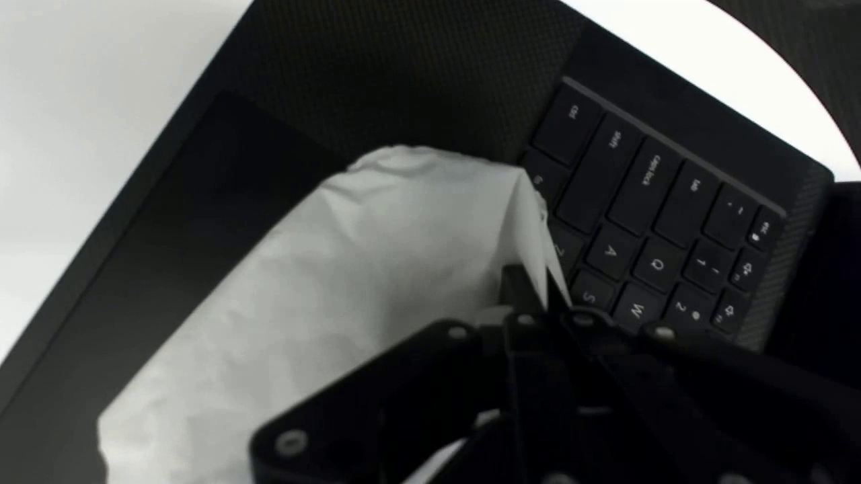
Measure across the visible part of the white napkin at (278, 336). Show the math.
Actual span ~ 15.6 cm
Edges: (98, 439), (535, 190)
Apparent span = sqrt((535 - 98)**2 + (439 - 190)**2) = 503 px
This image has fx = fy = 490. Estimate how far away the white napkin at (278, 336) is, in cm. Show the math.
Depth = focal length * actual span / apparent span = 490 * 15.6 / 503 = 15.2 cm
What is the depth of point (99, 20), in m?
0.166
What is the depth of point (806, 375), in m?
0.105
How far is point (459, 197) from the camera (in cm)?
16.5
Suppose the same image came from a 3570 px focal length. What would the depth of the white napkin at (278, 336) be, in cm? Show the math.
Depth = focal length * actual span / apparent span = 3570 * 15.6 / 503 = 110.7 cm
